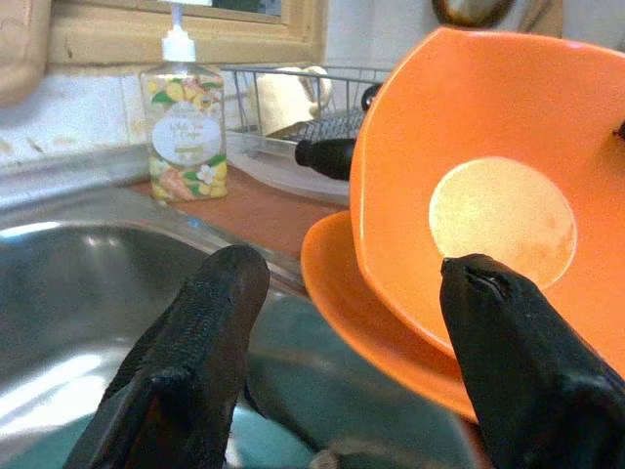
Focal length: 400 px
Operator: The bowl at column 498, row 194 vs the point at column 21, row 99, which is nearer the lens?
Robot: the bowl at column 498, row 194
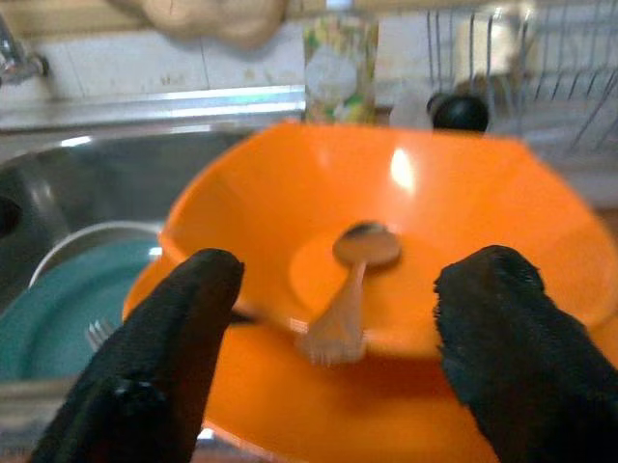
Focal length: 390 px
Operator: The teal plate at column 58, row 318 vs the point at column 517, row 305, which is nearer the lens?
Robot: the point at column 517, row 305
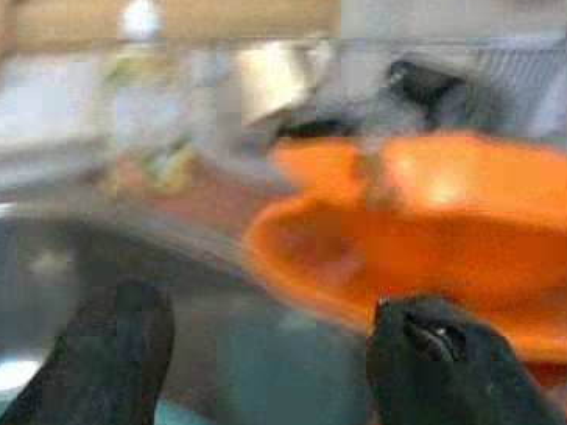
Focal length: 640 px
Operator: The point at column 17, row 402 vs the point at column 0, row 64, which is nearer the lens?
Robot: the point at column 17, row 402
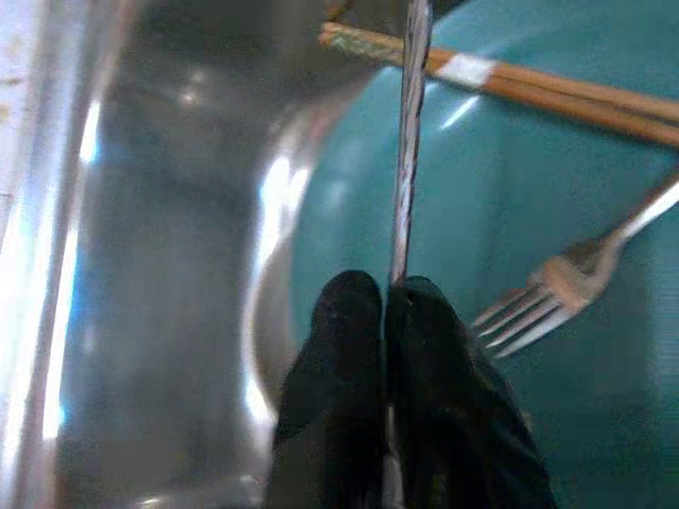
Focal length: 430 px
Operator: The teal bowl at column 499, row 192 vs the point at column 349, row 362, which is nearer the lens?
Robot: the point at column 349, row 362
